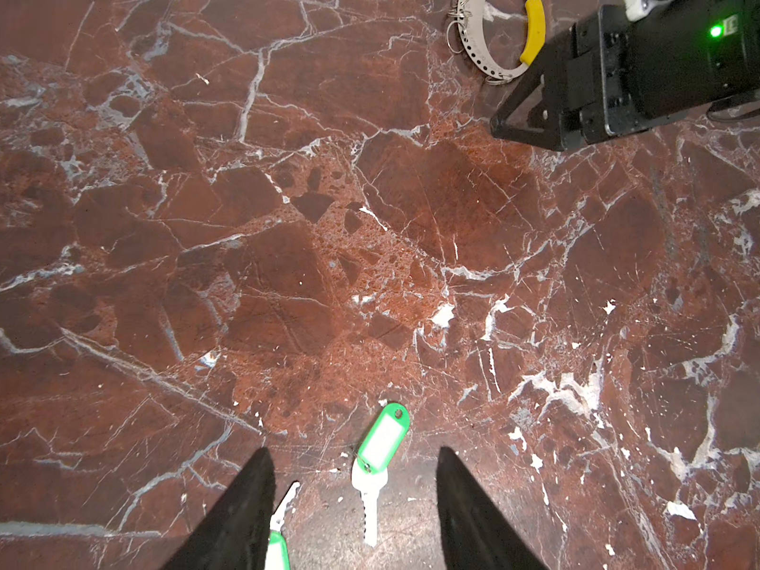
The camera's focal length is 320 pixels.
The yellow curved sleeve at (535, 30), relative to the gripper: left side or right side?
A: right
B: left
A

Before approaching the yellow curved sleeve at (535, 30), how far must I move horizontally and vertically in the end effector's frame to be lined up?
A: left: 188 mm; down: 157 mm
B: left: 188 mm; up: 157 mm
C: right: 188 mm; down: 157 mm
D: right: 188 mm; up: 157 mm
D

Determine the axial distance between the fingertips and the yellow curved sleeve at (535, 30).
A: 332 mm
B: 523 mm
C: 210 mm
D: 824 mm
A

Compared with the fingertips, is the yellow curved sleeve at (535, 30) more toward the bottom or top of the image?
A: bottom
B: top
B

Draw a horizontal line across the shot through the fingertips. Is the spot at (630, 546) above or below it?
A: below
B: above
A

